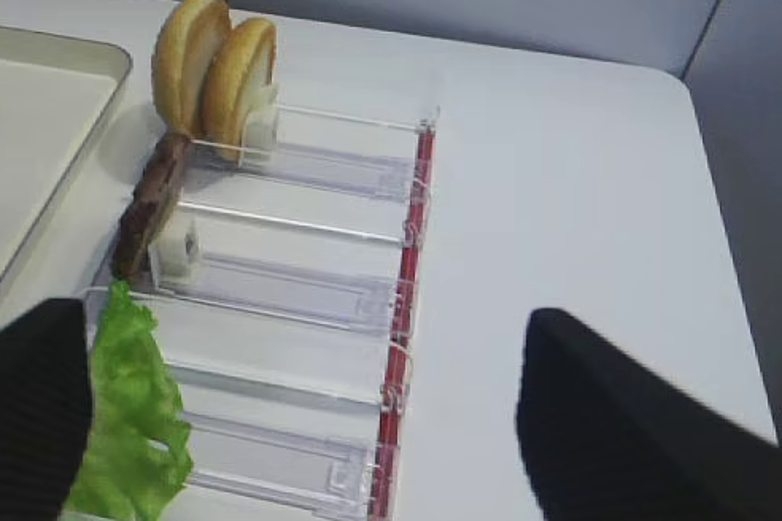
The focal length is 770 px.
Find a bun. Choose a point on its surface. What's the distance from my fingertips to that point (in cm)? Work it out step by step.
Where the fingertips would meet: at (313, 341), depth ~ 12.2 cm
Bun: at (196, 27), depth ~ 47.3 cm
Forward = object depth - fingertip depth = 47.3 - 12.2 = 35.1 cm
Right of the fingertips ~ -7.2 cm
Down from the fingertips ~ -12.0 cm
Distance = sqrt(forward**2 + right**2 + down**2) = sqrt(35.1**2 + (-7.2)**2 + (-12.0)**2) = 37.8 cm
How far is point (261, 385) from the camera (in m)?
0.423
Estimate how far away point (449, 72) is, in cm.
62.9
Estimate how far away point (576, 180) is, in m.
0.548
